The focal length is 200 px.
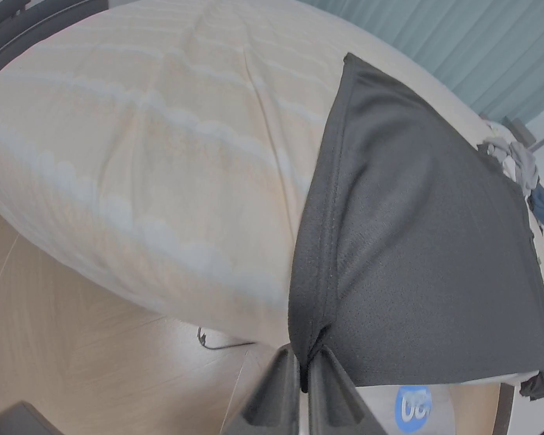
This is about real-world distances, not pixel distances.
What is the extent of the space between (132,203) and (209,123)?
0.071 meters

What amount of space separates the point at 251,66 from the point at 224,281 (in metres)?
0.207

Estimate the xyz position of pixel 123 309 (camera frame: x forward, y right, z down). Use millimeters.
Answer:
(404, -364, 205)

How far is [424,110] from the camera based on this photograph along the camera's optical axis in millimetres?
263

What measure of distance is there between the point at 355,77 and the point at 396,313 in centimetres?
29.5

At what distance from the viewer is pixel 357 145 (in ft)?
0.520

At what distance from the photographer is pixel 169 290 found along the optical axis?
0.102m

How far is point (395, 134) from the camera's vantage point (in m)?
0.191

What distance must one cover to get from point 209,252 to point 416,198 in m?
0.171

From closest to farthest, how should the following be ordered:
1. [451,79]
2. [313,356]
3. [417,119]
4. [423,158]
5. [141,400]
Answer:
[313,356] → [423,158] → [417,119] → [141,400] → [451,79]

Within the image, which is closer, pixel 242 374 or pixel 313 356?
pixel 313 356

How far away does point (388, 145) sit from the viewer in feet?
0.577

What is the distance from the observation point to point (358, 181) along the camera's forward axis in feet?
0.470

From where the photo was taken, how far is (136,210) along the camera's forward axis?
97 millimetres

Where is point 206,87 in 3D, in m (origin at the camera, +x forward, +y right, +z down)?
(0.152, -0.055, -0.106)

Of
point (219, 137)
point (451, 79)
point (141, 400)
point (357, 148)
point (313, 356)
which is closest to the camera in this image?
point (313, 356)

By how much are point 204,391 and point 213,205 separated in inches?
19.15

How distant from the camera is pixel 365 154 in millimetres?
158

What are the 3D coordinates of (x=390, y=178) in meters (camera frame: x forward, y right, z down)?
(0.153, 0.098, -0.035)

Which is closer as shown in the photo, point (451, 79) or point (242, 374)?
point (242, 374)

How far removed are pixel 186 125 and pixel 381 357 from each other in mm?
202

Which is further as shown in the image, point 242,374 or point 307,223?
point 242,374

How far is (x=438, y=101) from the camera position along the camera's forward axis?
1.405 feet
